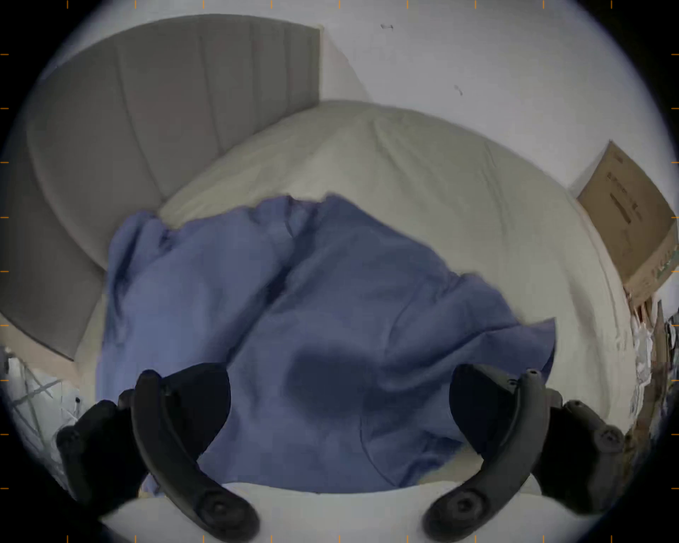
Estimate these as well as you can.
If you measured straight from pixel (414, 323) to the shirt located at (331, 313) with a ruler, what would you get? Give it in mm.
64

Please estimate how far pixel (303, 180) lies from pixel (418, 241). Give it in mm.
173

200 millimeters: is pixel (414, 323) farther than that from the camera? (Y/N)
N

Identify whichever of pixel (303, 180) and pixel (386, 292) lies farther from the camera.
pixel (303, 180)

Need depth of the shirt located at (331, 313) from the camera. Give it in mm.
147

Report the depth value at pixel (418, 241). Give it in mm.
196

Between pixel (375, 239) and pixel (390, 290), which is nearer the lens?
pixel (390, 290)

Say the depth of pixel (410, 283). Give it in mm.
164

